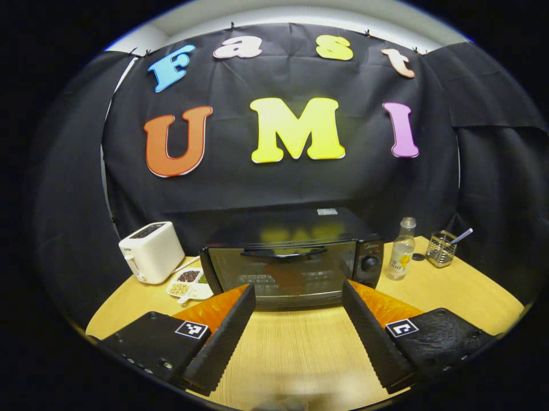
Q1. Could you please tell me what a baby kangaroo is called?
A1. A joey

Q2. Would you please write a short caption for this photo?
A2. A robot gripper faces a toaster oven on a table beneath colorful letters spelling "Fast UMI".

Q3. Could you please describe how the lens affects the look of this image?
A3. The wide fisheye lens curves the scene and leaves the corners dark.

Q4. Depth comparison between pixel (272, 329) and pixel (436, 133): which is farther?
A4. pixel (436, 133)

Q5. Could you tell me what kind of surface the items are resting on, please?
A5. A light wood-look tabletop

